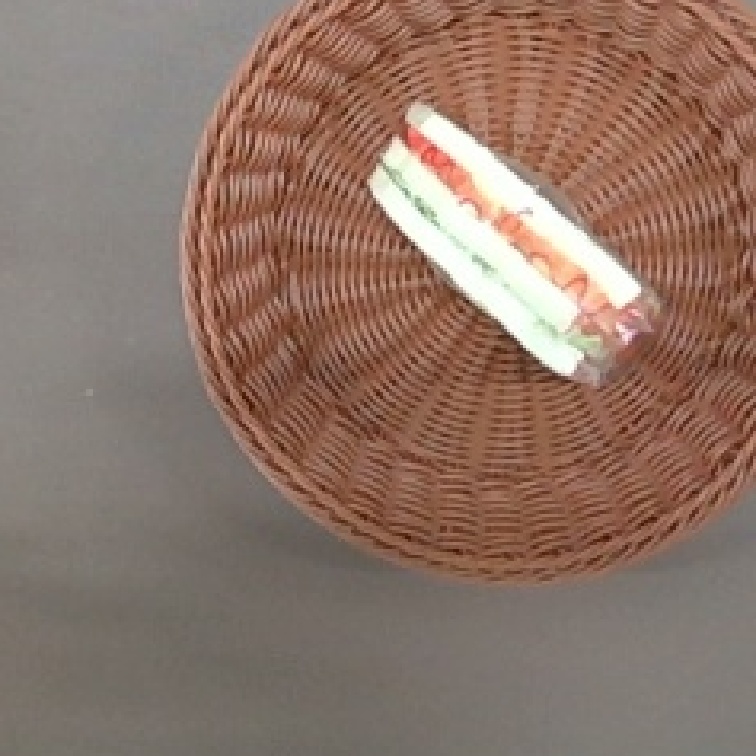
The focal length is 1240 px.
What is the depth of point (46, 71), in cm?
59.1
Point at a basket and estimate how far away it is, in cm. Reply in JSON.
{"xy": [336, 422], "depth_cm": 60.5}
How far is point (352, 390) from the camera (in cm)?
60.6
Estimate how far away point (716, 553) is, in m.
0.627
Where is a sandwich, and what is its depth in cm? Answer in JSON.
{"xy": [518, 240], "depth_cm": 49.9}
